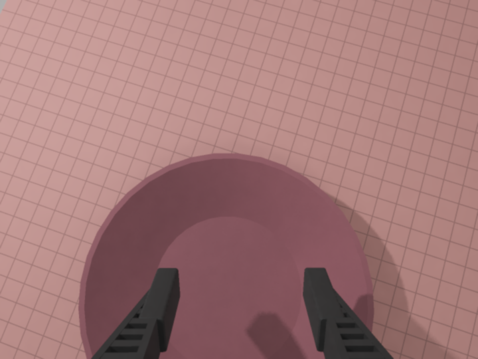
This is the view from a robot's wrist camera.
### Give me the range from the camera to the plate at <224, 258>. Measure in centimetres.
About 19.7 centimeters.

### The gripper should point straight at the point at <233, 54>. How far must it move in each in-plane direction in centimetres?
0.5 centimeters left and 9.4 centimeters up should do it.

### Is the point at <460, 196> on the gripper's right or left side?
Confirmed: right.

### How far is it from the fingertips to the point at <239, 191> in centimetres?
Estimated at 5.7 centimeters.

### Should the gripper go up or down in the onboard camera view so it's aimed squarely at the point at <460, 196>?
Shift up, then it points at the point at <460, 196>.

